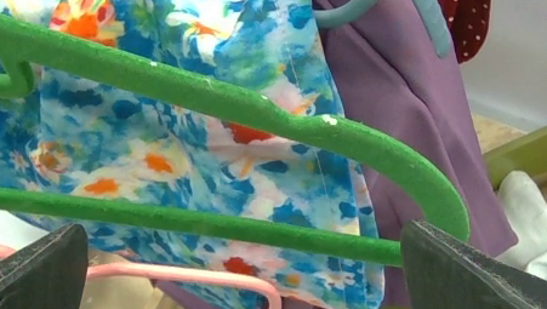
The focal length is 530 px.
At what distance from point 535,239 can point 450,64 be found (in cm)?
23.3

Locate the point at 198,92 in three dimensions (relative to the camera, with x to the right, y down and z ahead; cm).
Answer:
(-2.0, -1.6, 13.8)

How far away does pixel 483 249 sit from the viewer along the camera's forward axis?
32.2cm

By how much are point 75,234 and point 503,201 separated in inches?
16.35

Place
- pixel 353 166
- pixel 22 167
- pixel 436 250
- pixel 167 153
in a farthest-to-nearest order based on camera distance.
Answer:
pixel 22 167 → pixel 167 153 → pixel 353 166 → pixel 436 250

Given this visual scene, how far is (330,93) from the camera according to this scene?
0.656 ft

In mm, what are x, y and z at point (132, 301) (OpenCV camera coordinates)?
(-153, 159, 557)

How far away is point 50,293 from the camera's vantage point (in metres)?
0.12

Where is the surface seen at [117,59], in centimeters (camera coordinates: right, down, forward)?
(-4.0, -2.4, 13.4)

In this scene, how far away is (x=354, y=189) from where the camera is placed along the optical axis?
0.22m

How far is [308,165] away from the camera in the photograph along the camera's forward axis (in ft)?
0.71

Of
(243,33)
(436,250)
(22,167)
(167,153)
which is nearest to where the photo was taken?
(436,250)

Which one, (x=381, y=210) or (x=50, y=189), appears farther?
(x=50, y=189)

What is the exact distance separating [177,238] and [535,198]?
318mm

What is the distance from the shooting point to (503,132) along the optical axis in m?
0.70

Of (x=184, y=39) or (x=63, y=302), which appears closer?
(x=63, y=302)

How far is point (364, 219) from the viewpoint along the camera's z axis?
23.6cm

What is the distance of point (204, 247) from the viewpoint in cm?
27.7

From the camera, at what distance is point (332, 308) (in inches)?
10.54

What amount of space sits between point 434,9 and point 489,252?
20.2 cm

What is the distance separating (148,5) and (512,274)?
0.17 metres

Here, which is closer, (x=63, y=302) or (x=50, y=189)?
(x=63, y=302)

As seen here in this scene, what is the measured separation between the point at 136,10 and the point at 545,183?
1.457 feet
